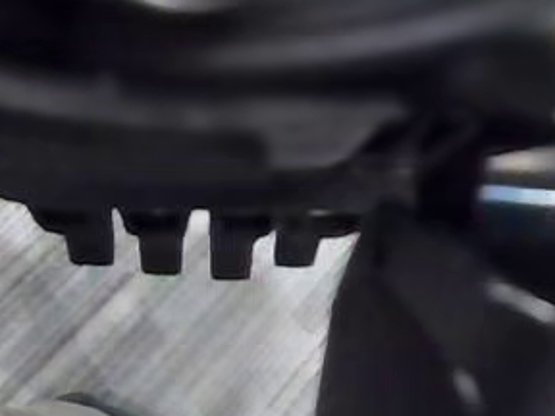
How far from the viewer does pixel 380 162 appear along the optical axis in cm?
6.6

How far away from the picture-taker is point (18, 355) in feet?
1.683

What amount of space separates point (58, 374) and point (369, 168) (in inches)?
20.91

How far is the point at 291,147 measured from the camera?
0.062 m

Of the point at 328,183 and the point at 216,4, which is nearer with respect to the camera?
the point at 216,4

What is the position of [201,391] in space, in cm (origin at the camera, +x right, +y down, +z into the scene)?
(-7.6, 18.7, 56.0)

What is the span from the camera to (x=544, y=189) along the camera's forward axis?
58 mm

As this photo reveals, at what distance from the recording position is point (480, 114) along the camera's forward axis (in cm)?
5.8

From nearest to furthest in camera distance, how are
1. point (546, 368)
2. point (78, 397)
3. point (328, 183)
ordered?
point (546, 368) < point (328, 183) < point (78, 397)

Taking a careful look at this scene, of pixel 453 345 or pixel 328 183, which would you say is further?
pixel 328 183

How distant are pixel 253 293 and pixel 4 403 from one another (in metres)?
0.268

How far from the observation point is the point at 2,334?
20.17 inches

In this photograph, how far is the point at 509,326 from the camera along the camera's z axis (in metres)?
0.045

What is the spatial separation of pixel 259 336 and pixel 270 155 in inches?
21.40

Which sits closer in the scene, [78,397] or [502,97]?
[502,97]

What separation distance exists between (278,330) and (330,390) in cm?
54.7

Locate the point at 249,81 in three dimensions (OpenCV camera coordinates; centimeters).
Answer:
(-0.3, -1.1, 5.4)

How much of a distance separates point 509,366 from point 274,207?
0.133 feet

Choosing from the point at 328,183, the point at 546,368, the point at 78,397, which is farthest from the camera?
the point at 78,397

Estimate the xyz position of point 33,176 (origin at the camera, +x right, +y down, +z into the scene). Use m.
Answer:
(-0.030, -0.004, 0.069)

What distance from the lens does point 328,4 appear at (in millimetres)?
51

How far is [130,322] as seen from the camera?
55.1 centimetres

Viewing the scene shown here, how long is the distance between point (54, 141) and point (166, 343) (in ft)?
1.725
